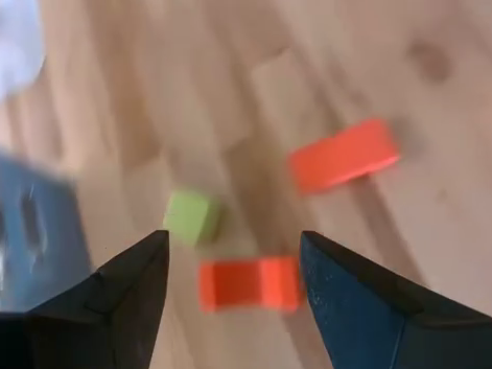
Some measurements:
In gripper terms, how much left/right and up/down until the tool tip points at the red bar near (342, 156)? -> Right by 73 mm; up by 3 mm
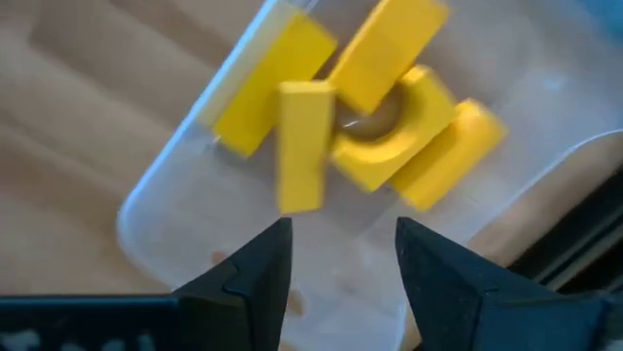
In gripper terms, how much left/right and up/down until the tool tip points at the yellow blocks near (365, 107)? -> Right by 14 mm; up by 31 mm
